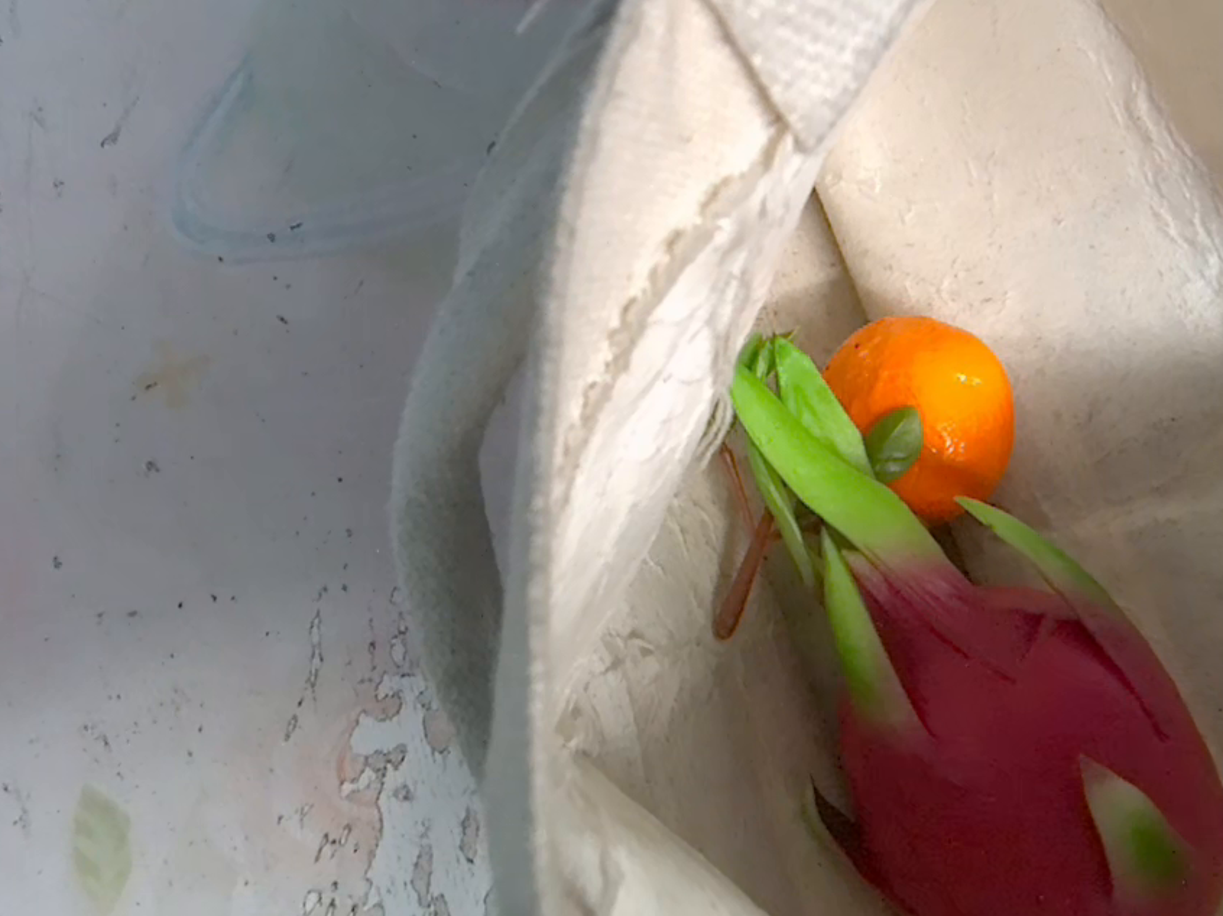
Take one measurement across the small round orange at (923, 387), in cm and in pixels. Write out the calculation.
Real size: about 5.4 cm
Edge pixels: (881, 319), (991, 496)
Size in pixels = sqrt((991 - 881)^2 + (496 - 319)^2) = 208 px
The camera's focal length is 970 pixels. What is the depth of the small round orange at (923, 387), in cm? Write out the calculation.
Depth = focal length * real size / size in pixels = 970 * 5.4 / 208 = 25.2 cm
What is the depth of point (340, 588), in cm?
30.4
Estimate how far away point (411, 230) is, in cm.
34.2
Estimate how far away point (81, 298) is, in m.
0.32
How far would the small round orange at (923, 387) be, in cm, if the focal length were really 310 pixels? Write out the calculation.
Depth = focal length * real size / size in pixels = 310 * 5.4 / 208 = 8.0 cm
